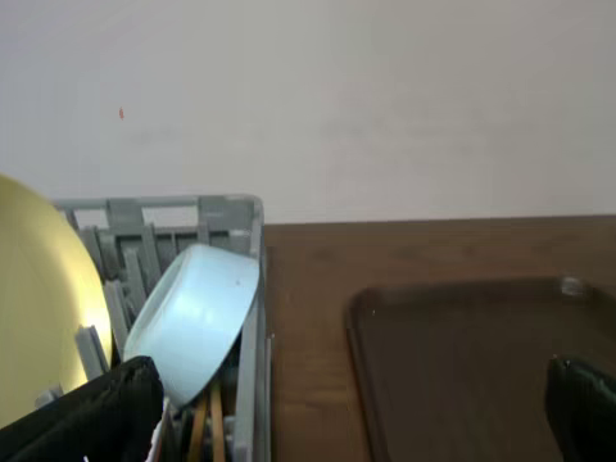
Q: The spot at pixel 76,352 is how far from the spot at pixel 220,184?
[A] 553 mm
[B] 334 mm
A: B
Q: Which is farther from the spot the photo was taken from, the spot at pixel 14,131 or the spot at pixel 76,352?
[A] the spot at pixel 14,131
[B] the spot at pixel 76,352
A: A
Q: Along the viewing direction, how far away is the spot at pixel 220,184?
[A] 420 mm
[B] 615 mm
[C] 901 mm
A: B
Q: does the spot at pixel 390,63 sit further than 1000 mm away from the lens
[A] Yes
[B] No
A: B
Q: For this image, determine the depth of the spot at pixel 353,155.
[A] 602 mm
[B] 388 mm
A: A
